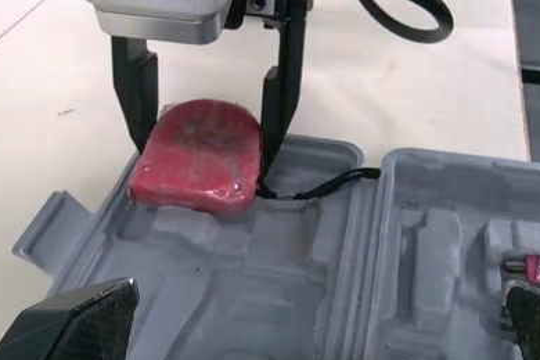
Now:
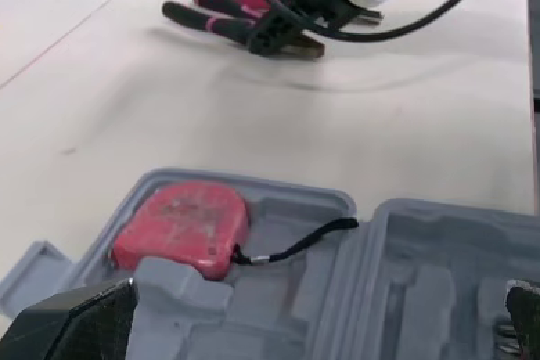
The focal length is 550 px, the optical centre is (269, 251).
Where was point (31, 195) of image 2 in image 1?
[33, 154]
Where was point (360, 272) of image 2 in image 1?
[373, 215]
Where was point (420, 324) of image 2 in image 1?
[432, 262]
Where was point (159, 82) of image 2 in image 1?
[152, 41]
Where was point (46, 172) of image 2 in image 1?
[46, 130]
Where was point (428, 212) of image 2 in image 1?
[432, 159]
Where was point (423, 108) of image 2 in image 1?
[415, 65]
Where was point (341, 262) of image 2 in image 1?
[353, 207]
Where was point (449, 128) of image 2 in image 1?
[442, 83]
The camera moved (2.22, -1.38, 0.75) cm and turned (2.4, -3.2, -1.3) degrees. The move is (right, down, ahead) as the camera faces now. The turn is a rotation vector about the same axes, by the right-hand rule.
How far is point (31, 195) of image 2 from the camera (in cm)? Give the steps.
Same point in image 1: (33, 154)
Lens distortion: small
With the camera's turn undone = (33, 154) rotated by (-2.4, 3.2, 1.3) degrees = (72, 175)
Parallax in x = 72 - 31 = 41 px
Pixels from centre = 72 - 269 = -197 px
Depth = (focal length * move right - pixels from centre * move ahead) / parallax = (550 * 2.22 - (-197) * 0.75) / 41 = (1221 - (-147.75)) / 41 = 1368.75 / 41 = 33.4 cm
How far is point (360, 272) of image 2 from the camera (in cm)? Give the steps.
Same point in image 1: (373, 215)
Lens distortion: small
With the camera's turn undone = (373, 215) rotated by (-2.4, 3.2, 1.3) degrees = (406, 241)
Parallax in x = 406 - 360 = 46 px
Pixels from centre = 406 - 269 = 137 px
Depth = (focal length * move right - pixels from centre * move ahead) / parallax = (550 * 2.22 - 137 * 0.75) / 46 = (1221 - 102.75) / 46 = 1118.25 / 46 = 24.3 cm
